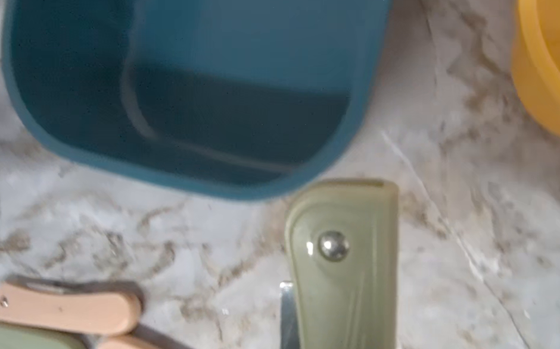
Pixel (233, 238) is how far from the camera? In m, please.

0.229

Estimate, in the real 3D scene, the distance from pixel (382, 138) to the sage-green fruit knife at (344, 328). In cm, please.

14.5

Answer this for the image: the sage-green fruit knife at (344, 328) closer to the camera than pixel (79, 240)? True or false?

True

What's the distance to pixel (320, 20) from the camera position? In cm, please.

21.9

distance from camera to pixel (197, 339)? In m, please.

0.231

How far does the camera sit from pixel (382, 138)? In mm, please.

207

